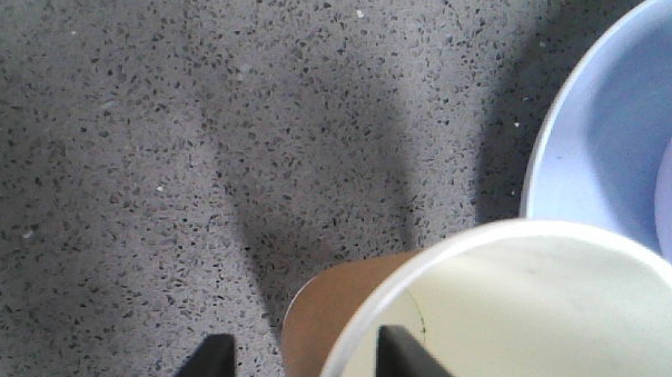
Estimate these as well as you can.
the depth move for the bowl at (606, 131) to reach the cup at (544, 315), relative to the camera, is closer
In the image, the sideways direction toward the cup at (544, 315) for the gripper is right.
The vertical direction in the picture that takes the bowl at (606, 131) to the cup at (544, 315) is down.
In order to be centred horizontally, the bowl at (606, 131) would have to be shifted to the left.
